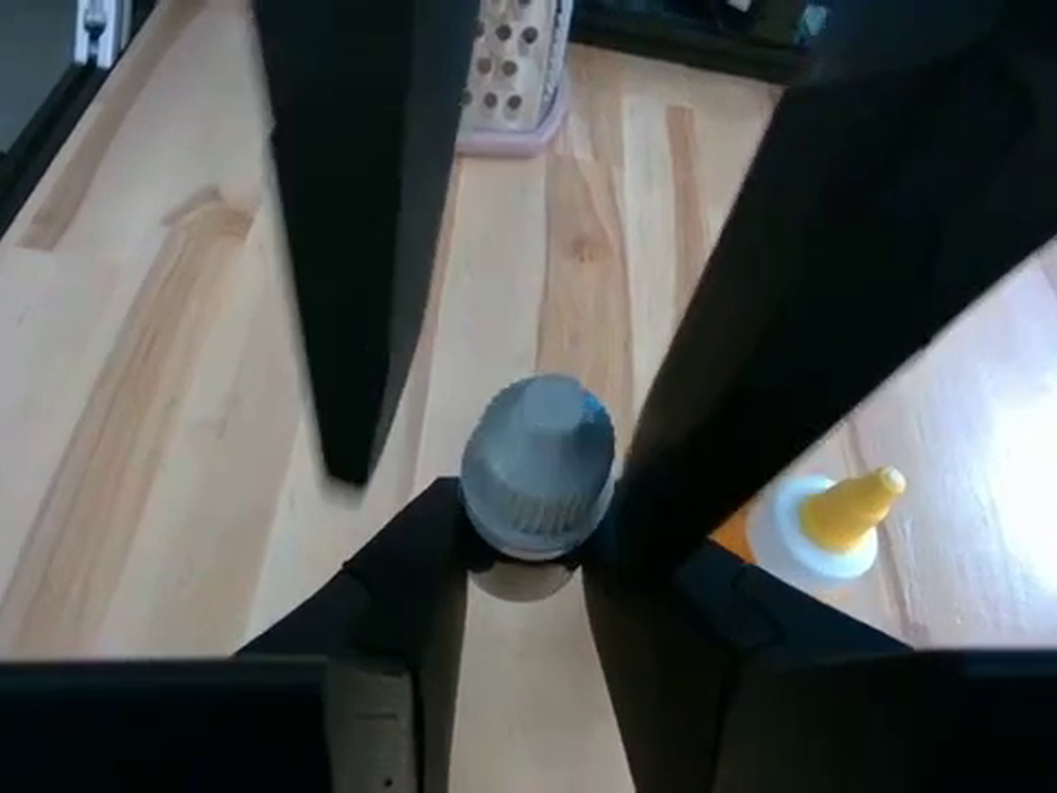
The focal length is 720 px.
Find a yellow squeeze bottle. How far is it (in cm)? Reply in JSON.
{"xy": [826, 523], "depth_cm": 16.7}
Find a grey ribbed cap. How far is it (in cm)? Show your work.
Pixel: (538, 459)
Opposite edges: (518, 555), (554, 376)
Size in the image = √((554 − 518)² + (555 − 376)²) = 183 px
True size ≈ 2.0 cm
Depth = focal length × true size / size in the image = 720 × 2.0 / 183 = 7.9 cm
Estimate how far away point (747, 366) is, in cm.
6.0
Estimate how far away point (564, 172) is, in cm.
37.9
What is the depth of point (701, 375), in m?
0.068
